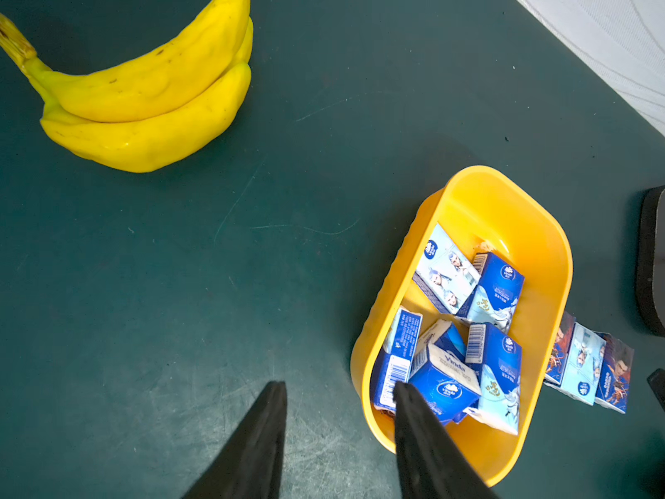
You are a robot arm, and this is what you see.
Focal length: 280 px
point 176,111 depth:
20 cm
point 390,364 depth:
23 cm
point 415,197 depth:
30 cm
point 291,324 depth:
26 cm
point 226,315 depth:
25 cm
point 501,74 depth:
35 cm
